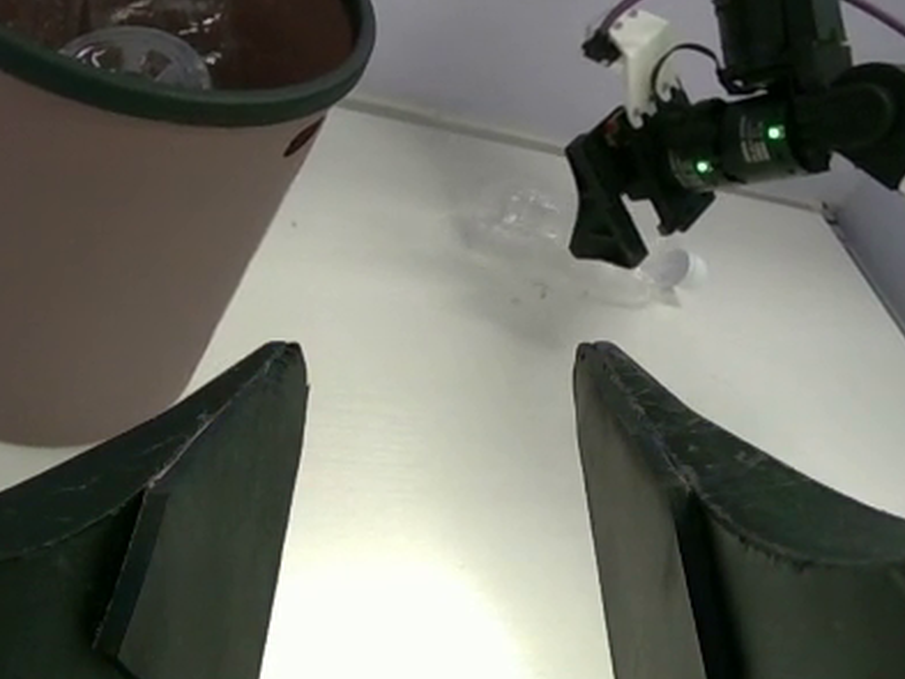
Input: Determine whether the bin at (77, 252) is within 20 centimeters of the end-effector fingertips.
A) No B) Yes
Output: A
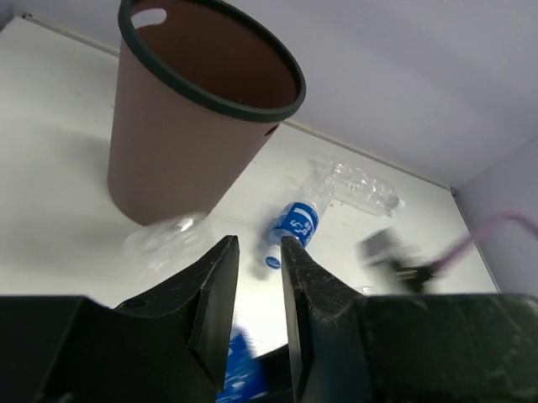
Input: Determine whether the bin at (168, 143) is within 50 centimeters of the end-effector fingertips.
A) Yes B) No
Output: A
